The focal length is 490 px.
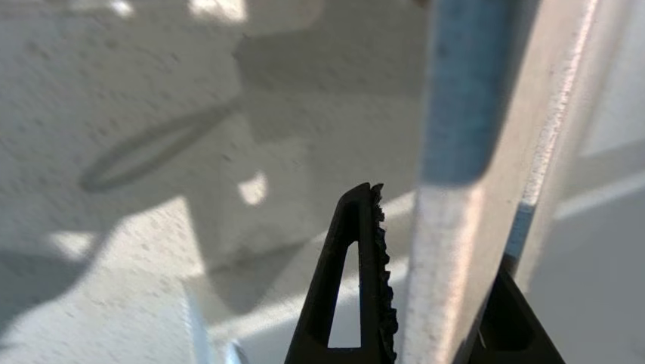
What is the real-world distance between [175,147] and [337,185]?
4.62 inches

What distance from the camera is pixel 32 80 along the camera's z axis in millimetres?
198

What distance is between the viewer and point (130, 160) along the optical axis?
23.6 cm

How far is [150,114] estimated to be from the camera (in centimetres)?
22.8

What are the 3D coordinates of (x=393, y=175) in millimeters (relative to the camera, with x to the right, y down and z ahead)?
(50, -4, 345)

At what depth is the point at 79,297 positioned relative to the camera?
0.273 meters

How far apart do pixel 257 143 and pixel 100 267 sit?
10.8cm

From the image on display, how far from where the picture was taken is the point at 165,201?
260mm

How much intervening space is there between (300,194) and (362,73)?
0.084 metres

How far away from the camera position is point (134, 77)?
21.5 centimetres

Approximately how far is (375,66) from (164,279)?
0.176 metres

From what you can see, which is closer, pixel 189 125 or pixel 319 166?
pixel 189 125

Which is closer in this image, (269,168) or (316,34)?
(316,34)

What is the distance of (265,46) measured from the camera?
0.779 ft

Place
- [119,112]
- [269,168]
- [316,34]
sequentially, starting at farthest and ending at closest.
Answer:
[269,168] > [316,34] > [119,112]

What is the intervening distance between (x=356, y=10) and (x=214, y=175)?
11.3cm

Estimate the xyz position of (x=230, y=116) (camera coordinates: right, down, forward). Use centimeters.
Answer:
(-4.6, -3.3, 25.1)

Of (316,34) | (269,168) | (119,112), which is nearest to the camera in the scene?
(119,112)

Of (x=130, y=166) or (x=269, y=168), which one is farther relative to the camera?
(x=269, y=168)

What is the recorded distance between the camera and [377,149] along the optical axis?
0.322m

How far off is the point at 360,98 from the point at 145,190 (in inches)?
5.10

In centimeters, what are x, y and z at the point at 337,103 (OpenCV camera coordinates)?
(0.9, -4.5, 28.2)

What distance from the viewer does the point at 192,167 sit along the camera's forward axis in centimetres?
25.6
